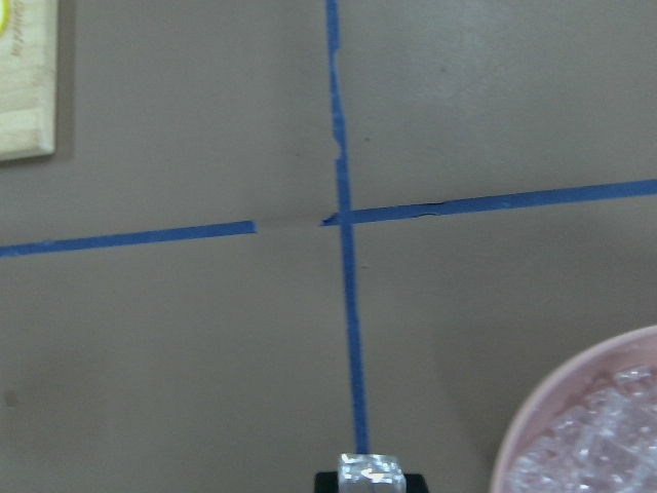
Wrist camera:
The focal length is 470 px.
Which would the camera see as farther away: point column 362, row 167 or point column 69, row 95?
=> point column 69, row 95
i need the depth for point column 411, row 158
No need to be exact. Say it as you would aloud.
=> three hundred forty-eight millimetres
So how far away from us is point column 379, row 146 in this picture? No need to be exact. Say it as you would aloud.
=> three hundred fifty-five millimetres
